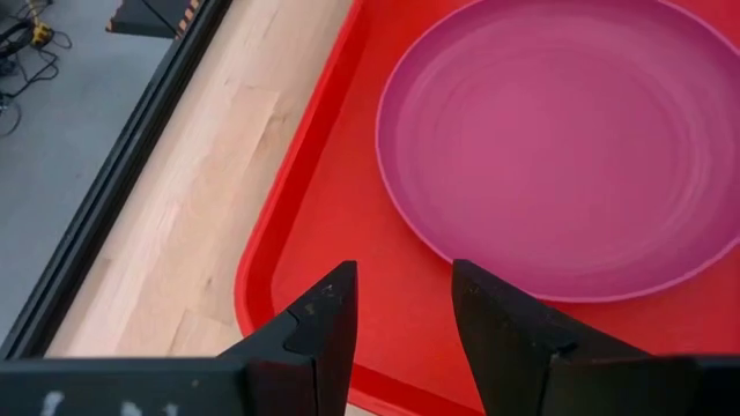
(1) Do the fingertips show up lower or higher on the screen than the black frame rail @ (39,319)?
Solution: In the photo, the fingertips appear higher than the black frame rail @ (39,319).
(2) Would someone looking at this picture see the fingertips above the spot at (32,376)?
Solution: Yes.
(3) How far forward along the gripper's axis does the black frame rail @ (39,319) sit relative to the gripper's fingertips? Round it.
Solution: 16 cm.
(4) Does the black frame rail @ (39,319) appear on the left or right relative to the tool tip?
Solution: The answer is left.
